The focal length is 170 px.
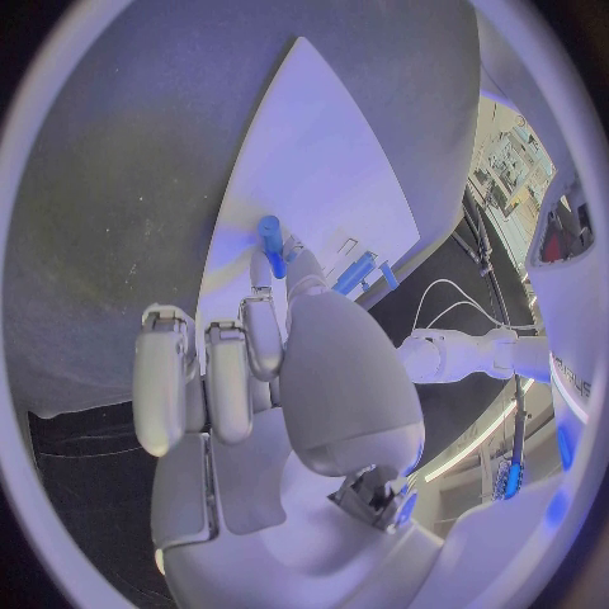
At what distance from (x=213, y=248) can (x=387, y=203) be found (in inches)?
6.76

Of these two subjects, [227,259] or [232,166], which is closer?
[232,166]

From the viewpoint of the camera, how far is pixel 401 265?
42.8 cm

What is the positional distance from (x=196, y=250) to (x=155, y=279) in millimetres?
37

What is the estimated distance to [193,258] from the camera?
10.6 cm

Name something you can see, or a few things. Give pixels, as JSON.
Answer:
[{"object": "small blue peg", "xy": [272, 240]}]

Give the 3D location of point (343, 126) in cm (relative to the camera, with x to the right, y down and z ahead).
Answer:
(2.6, -8.2, 7.7)

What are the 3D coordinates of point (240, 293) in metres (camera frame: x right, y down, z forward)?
(-0.055, -0.008, 0.159)

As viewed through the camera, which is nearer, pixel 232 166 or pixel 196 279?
pixel 232 166

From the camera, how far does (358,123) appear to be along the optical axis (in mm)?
78

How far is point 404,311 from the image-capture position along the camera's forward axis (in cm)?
68.0

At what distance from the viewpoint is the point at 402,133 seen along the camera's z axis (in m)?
0.096

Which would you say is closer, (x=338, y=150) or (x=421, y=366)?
(x=338, y=150)

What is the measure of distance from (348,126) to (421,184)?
0.514 feet

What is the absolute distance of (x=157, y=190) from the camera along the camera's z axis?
0.061 metres

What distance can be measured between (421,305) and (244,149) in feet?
2.627

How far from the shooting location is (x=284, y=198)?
101 mm

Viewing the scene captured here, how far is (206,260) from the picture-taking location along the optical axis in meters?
0.114
